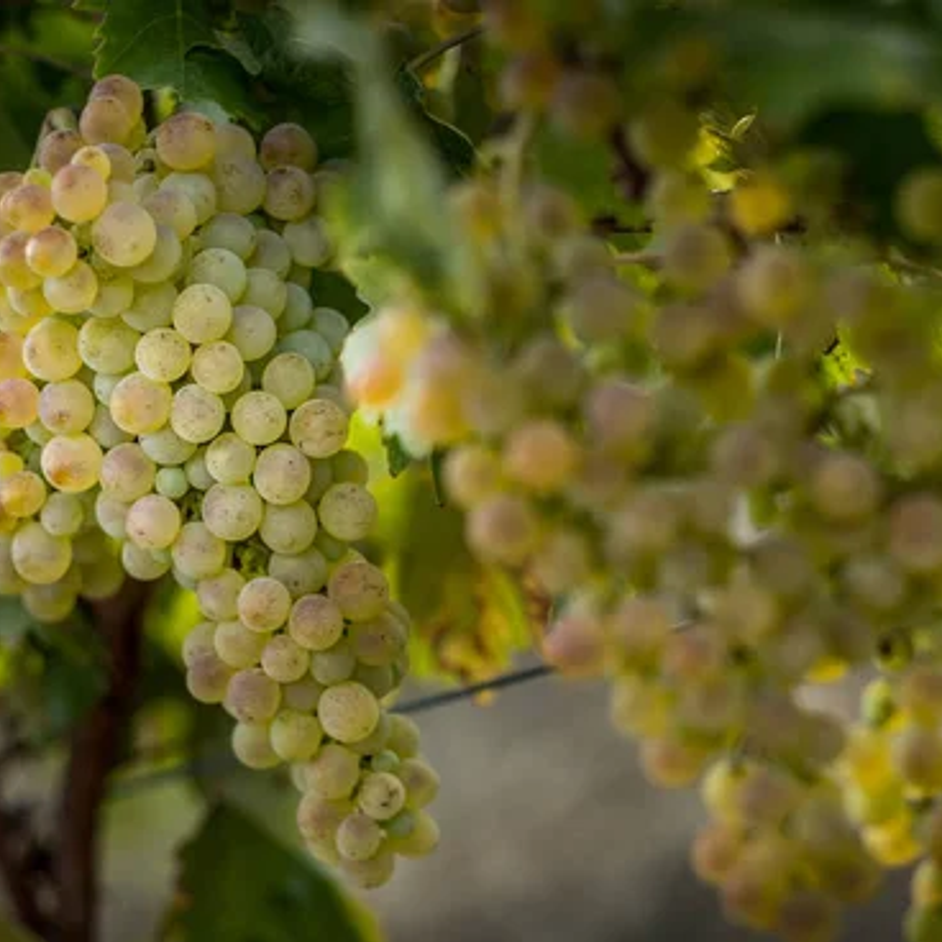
Find the depth of the grape bunch @ x=195, y=446.
A: 132.9 cm
B: 64.0 cm
Answer: B
